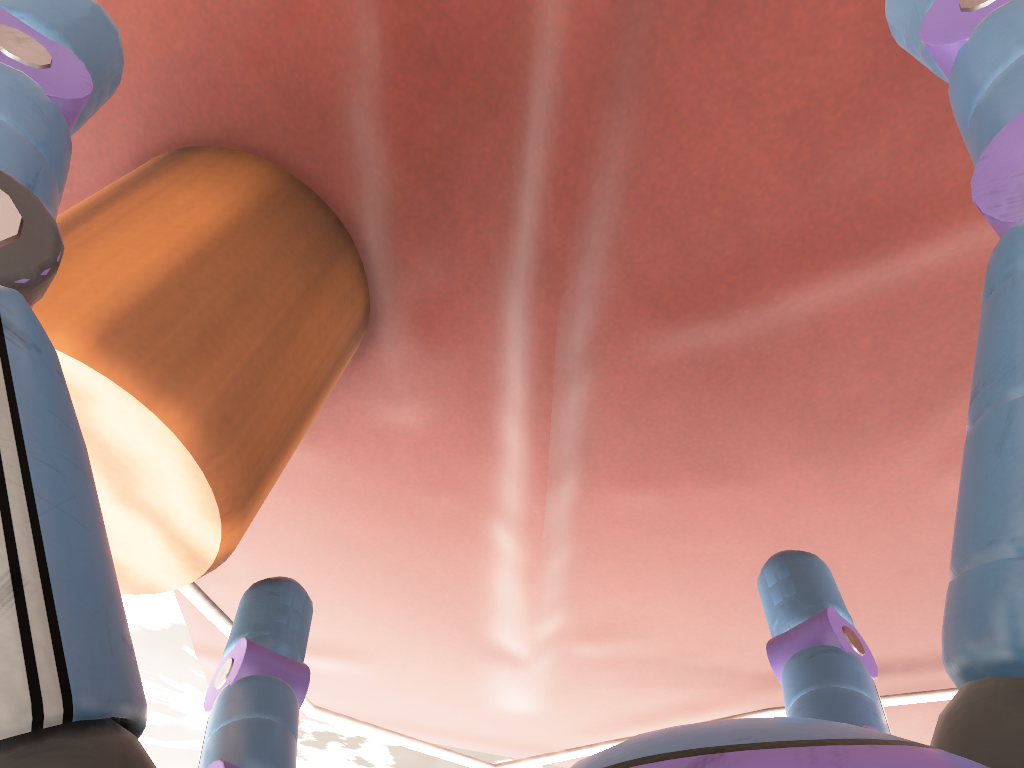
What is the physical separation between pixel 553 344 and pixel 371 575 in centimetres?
17.9

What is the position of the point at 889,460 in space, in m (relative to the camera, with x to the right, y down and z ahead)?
(0.139, 0.028, 0.261)

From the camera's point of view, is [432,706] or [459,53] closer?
[459,53]

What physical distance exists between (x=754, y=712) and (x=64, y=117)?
0.353 m

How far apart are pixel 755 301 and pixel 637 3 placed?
0.319ft

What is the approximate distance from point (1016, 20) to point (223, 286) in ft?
0.556

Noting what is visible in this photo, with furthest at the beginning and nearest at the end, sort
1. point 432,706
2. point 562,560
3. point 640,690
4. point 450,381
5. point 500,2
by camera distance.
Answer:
point 432,706 → point 640,690 → point 562,560 → point 450,381 → point 500,2

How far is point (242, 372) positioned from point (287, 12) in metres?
0.106

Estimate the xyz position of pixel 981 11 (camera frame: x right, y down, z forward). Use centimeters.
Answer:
(6.4, -5.1, 9.8)

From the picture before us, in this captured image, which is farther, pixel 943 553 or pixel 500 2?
pixel 943 553

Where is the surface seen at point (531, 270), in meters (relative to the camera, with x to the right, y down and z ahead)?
(0.006, -0.036, 0.227)

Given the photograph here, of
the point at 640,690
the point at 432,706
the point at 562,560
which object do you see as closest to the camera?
the point at 562,560

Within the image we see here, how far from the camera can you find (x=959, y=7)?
0.102 meters

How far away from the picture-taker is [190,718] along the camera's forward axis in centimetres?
48.3

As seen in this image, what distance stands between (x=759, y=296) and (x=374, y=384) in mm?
146

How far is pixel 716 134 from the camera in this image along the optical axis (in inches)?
8.03

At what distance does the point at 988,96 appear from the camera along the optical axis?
8.8cm

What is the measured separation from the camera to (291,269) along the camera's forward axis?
209 millimetres

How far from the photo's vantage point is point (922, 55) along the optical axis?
116mm

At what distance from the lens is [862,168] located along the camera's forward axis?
20.3 centimetres

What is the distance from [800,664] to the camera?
0.177 m

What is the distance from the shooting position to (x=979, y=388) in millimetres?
68
